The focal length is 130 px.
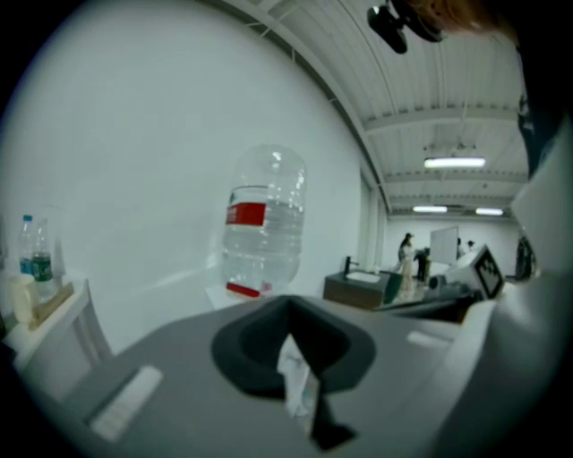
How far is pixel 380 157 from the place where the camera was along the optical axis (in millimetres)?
2143

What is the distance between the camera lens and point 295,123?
30.55 inches

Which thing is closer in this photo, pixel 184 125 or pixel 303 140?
pixel 184 125

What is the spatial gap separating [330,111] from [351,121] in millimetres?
555

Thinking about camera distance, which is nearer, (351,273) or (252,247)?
(252,247)

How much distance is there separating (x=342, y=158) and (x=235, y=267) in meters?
1.497

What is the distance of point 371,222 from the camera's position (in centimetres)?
287.7

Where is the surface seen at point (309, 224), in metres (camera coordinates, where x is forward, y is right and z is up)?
(0.889, 0.147, 0.033)

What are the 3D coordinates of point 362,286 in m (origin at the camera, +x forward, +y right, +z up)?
(0.864, 0.543, -0.419)

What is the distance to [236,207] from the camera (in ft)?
1.055

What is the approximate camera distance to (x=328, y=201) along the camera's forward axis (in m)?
1.066

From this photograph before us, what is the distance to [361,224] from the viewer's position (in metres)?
2.370

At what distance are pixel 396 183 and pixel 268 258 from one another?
12.105 ft

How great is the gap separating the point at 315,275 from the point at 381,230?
3690 mm

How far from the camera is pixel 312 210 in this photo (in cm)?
90.8

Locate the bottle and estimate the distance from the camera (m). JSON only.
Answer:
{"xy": [264, 224], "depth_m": 0.307}

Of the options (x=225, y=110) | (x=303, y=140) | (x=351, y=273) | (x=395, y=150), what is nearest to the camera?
(x=225, y=110)

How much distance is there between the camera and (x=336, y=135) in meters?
1.230
